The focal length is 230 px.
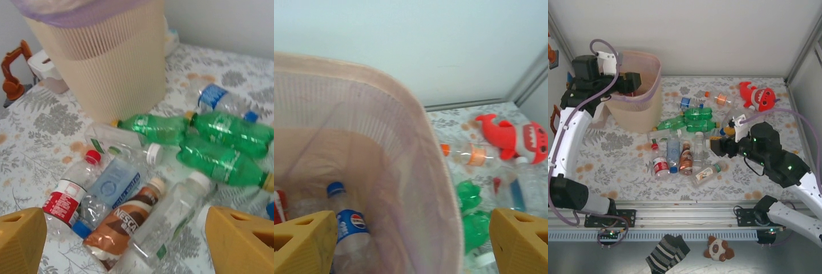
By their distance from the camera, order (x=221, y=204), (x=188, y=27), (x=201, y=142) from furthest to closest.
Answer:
1. (x=188, y=27)
2. (x=201, y=142)
3. (x=221, y=204)

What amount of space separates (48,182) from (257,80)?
1.736 feet

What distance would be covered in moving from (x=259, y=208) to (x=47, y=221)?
13.39 inches

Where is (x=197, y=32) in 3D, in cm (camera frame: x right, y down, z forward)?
(18.5, -32.2, 69.8)

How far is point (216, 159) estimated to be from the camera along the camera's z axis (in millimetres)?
373

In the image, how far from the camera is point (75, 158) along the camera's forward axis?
1.637 feet

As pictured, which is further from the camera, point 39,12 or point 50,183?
point 50,183

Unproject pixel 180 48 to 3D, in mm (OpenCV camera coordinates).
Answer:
(132, -269, 686)

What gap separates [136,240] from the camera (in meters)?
0.31

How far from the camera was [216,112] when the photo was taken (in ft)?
1.42

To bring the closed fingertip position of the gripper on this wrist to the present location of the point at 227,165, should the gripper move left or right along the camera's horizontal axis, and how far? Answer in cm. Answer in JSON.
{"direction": "right", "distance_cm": 14.6}

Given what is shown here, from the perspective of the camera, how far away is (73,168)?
1.380 ft

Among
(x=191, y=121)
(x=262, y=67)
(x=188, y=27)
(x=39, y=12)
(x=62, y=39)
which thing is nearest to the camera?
(x=39, y=12)

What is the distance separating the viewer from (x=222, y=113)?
16.64 inches

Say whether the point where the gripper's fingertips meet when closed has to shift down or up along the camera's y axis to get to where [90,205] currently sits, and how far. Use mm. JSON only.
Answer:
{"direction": "down", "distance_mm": 80}

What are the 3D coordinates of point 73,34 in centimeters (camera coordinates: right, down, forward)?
(-9.6, -15.5, 33.4)

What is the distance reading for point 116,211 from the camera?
13.81 inches

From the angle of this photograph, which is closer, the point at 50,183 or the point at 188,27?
the point at 50,183

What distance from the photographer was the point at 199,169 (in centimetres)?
39.6

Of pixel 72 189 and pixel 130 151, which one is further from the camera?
pixel 130 151

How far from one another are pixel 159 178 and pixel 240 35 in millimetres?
473

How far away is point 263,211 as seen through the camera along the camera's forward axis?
36.1 cm

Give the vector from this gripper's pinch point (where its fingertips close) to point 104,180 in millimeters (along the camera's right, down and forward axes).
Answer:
(-52, 41, 294)

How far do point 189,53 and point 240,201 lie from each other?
0.45 metres

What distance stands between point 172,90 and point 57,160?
1.082 feet

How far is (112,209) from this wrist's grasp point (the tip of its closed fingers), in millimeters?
290

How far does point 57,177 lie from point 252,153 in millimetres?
383
